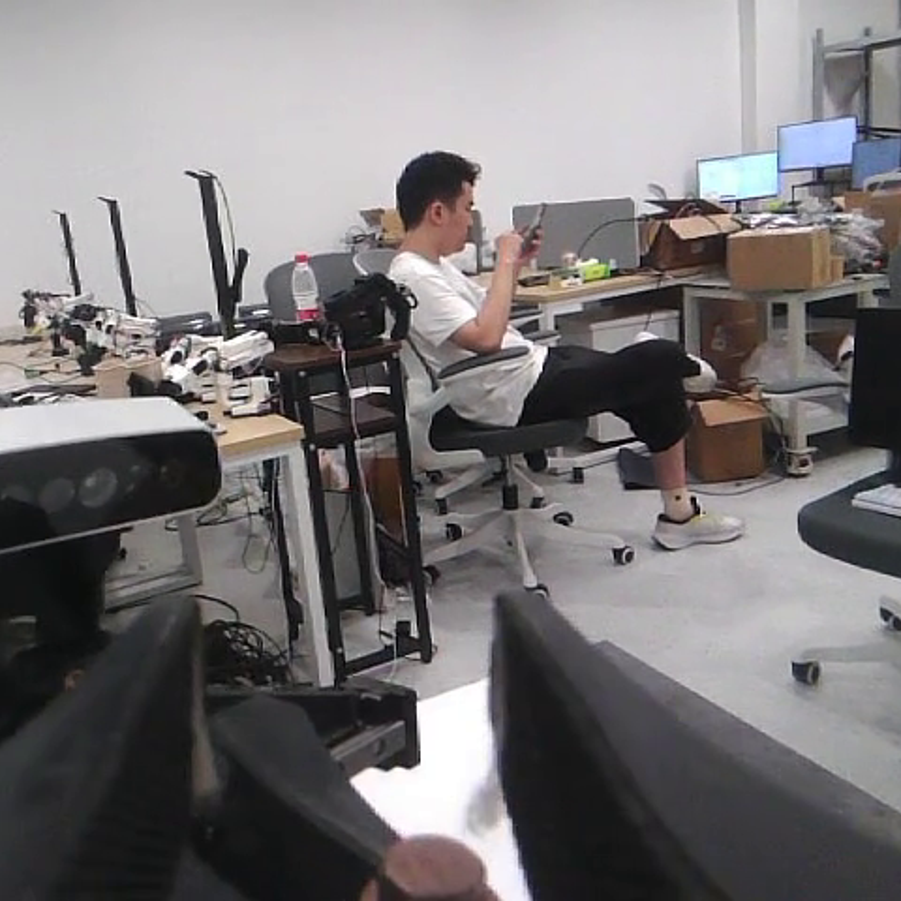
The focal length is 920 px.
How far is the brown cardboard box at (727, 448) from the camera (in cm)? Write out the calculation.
Physical size ≈ 28.4 cm
Endpoints: (727, 400), (727, 479)
Size in the image = 479 - 400 = 79 px
Depth = focal length × physical size / size in the image = 920 × 28.4 / 79 = 330.7 cm
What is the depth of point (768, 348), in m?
3.65
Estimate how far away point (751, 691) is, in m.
2.08
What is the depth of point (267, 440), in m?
1.90
